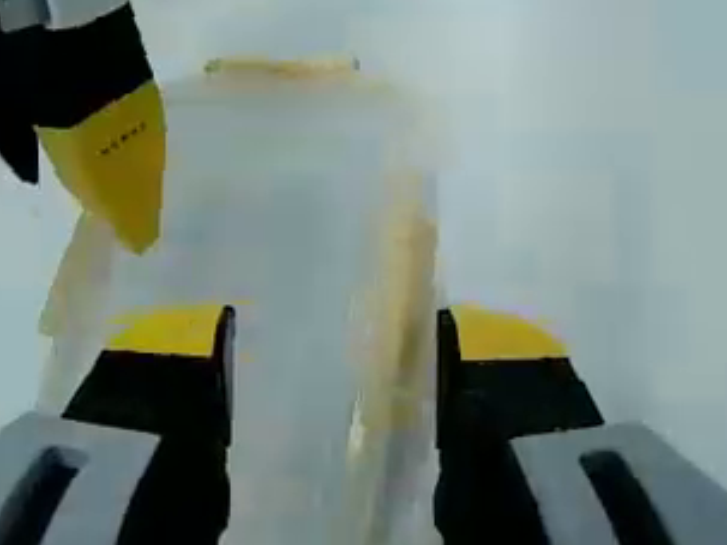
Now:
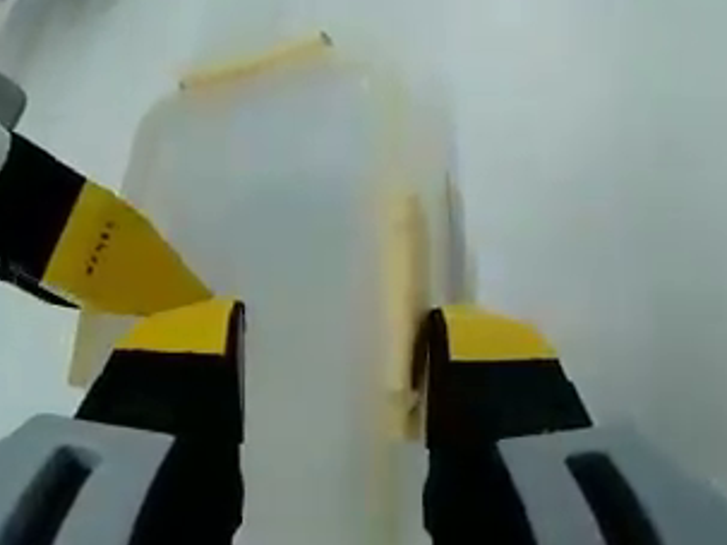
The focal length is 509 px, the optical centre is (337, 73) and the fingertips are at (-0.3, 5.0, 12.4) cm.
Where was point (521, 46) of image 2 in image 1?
[523, 110]
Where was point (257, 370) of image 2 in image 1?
[245, 372]
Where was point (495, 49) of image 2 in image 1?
[500, 107]
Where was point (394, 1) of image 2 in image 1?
[416, 43]
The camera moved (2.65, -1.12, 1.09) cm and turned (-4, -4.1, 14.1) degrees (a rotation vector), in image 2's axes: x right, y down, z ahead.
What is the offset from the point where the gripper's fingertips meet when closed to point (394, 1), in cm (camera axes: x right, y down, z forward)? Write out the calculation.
In image 1: (416, 43)
Lens distortion: small
With the camera's turn undone = (416, 43) rotated by (4, 4.1, -14.1) degrees = (440, -16)
Disparity in x = 440 − 394 = 46 px
Pixels from centre = 440 − 337 = 103 px
Depth = (focal length × move right − pixels from centre × move ahead) ÷ disparity = (509 × 2.65 − 103 × 1.09) ÷ 46 = (1348.85 − 112.27) ÷ 46 = 1236.58 ÷ 46 = 26.9 cm
Right of the camera = (x − centre x) × depth ÷ focal length = (394 − 337) × 26.9 ÷ 509 = 3.0 cm
Down from the camera = (y − centre y) × depth ÷ focal length = (1 − 73) × 26.9 ÷ 509 = -3.8 cm
From the fingertips = (right, down, depth) − fingertips = (3.0, -3.8, 26.9) − (-0.3, 5.0, 12.4) = (3.3, -8.8, 14.5) cm
Would the fingertips close on that exact spot? no
